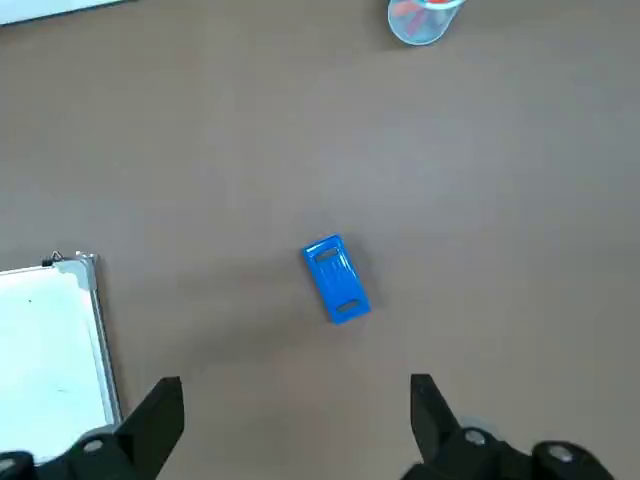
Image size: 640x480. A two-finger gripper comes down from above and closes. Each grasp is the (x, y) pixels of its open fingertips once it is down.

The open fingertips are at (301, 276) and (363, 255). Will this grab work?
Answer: Yes

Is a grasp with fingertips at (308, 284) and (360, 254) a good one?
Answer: Yes

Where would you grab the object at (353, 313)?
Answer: [[312, 287], [362, 266]]

